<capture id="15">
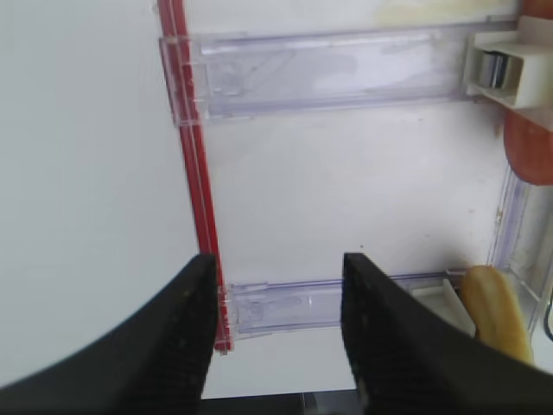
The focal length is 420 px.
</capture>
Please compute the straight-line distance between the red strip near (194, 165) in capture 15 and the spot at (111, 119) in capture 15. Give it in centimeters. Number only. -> 4.4
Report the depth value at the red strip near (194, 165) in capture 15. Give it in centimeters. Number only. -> 21.2
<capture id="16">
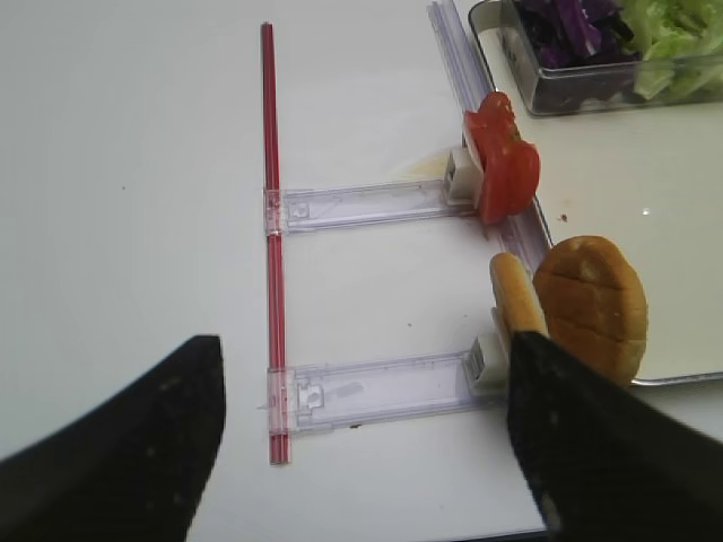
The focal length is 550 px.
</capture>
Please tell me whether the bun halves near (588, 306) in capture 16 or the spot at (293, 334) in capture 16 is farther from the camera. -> spot at (293, 334) in capture 16
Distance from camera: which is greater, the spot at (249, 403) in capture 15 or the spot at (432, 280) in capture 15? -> spot at (249, 403) in capture 15
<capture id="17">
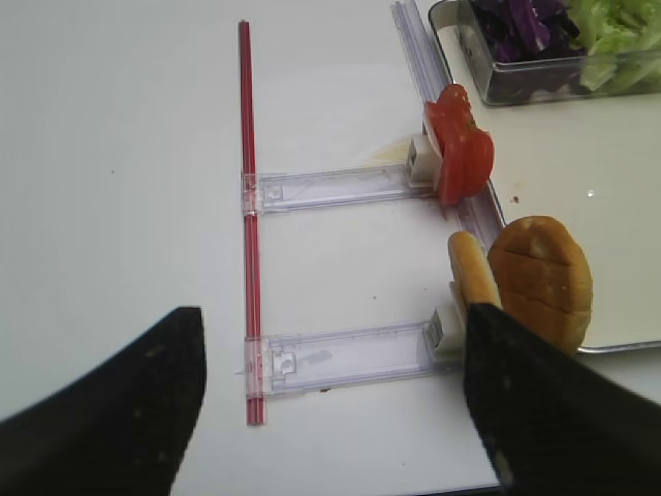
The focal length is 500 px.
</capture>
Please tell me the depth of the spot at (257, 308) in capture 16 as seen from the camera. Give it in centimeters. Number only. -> 36.5
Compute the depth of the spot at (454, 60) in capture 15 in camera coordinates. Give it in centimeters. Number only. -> 19.3
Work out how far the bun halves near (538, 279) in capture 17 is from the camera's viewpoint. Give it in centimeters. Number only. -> 28.4
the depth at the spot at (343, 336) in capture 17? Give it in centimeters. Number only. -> 34.2
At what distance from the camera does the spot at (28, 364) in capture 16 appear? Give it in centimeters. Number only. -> 34.7
